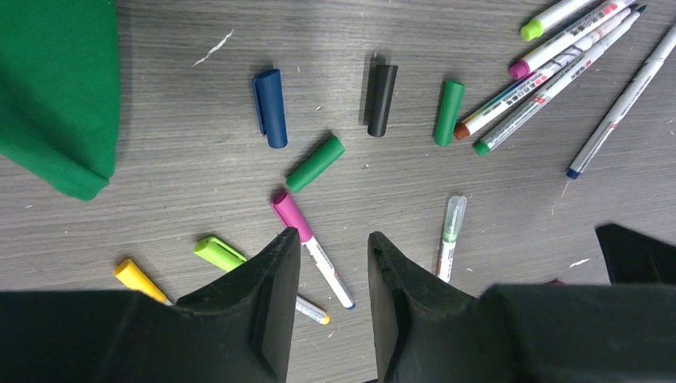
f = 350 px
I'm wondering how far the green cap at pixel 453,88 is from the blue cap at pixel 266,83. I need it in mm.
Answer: 110 millimetres
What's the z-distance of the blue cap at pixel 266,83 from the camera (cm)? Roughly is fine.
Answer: 17 centimetres
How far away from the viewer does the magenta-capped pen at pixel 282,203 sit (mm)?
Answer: 212 millimetres
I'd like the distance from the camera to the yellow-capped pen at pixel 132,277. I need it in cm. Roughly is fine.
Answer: 21 centimetres
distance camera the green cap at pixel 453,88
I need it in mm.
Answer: 203 millimetres
